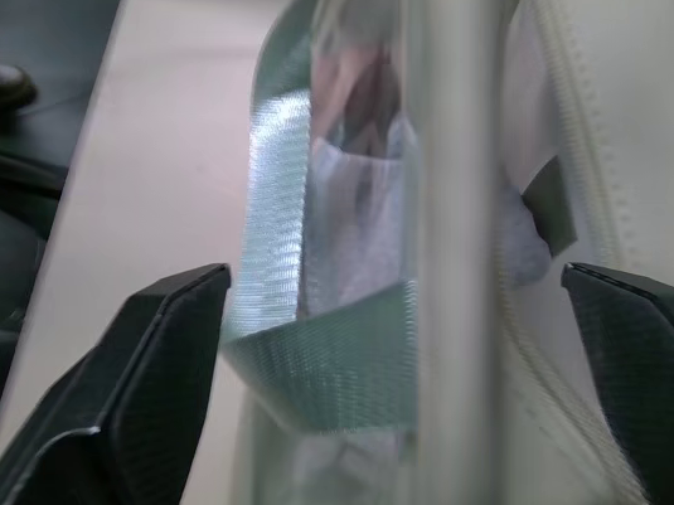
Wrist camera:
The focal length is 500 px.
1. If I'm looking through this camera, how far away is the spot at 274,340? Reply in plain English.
The distance from the camera to the spot at 274,340 is 4.7 in.
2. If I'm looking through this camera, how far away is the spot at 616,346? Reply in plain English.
The distance from the camera to the spot at 616,346 is 3.2 in.
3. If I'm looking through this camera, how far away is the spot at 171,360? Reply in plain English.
The distance from the camera to the spot at 171,360 is 2.9 in.
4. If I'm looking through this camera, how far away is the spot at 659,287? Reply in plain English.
The distance from the camera to the spot at 659,287 is 3.0 in.
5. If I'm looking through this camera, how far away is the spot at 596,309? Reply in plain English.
The distance from the camera to the spot at 596,309 is 3.5 in.
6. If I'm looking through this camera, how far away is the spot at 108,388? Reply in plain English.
The distance from the camera to the spot at 108,388 is 2.4 in.
